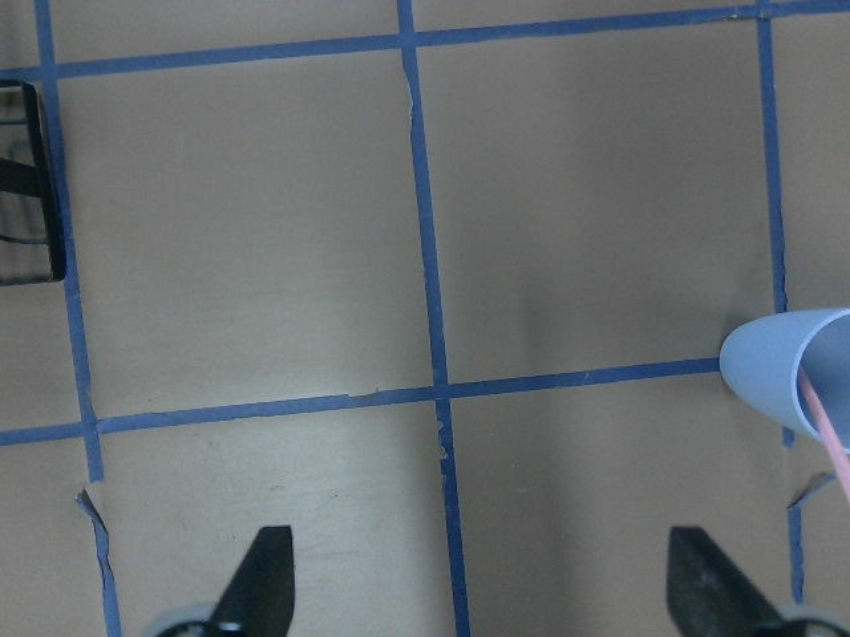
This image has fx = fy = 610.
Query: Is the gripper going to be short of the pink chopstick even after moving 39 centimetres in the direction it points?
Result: no
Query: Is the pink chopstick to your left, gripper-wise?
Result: no
